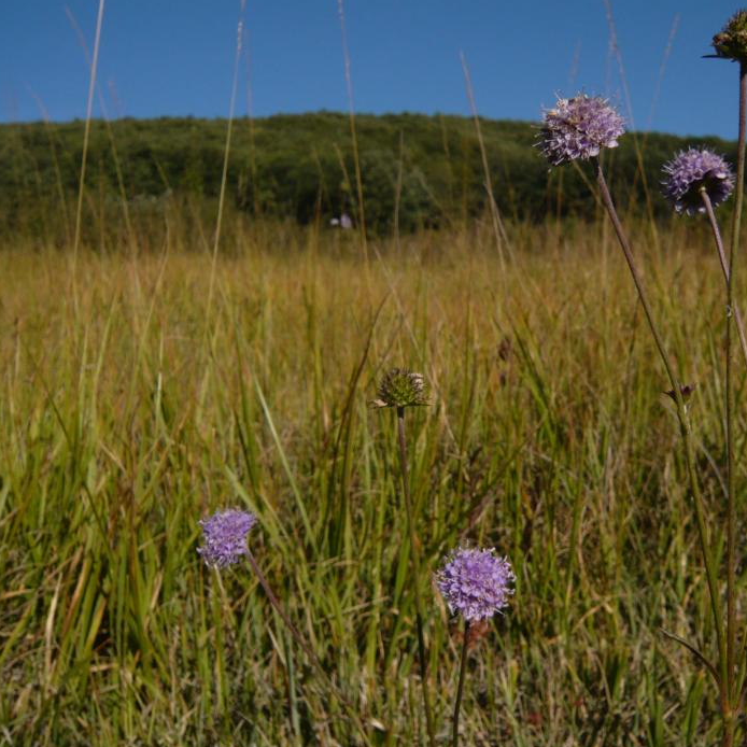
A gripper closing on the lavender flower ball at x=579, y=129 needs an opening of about 2.5 cm.
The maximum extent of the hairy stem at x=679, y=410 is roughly 13.7 cm.
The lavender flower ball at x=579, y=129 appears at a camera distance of 26.8 cm.
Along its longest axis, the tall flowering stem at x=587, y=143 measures 17.3 cm.
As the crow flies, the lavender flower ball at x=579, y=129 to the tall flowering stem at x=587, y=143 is 0.5 cm.
